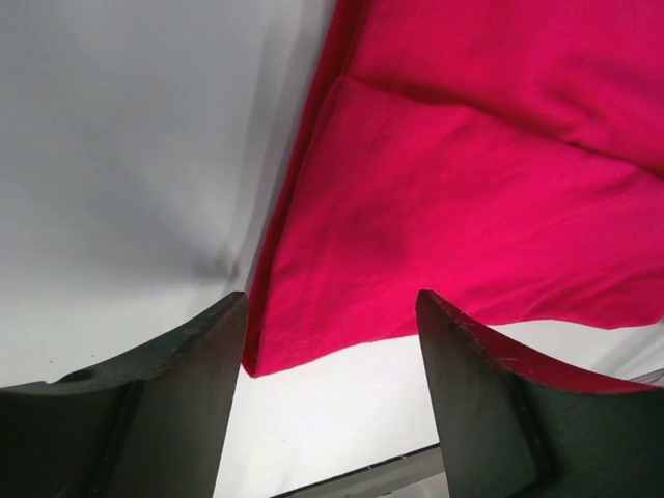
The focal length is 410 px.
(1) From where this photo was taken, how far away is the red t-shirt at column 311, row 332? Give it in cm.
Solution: Around 18.9 cm
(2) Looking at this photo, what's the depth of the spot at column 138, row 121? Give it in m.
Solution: Around 0.105 m
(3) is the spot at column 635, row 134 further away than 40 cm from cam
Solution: No
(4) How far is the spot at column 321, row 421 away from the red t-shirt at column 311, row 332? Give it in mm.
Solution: Around 137 mm
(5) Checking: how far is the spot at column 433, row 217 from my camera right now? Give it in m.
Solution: Around 0.171 m
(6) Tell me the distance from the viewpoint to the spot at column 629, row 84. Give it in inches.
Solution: Around 6.3 in
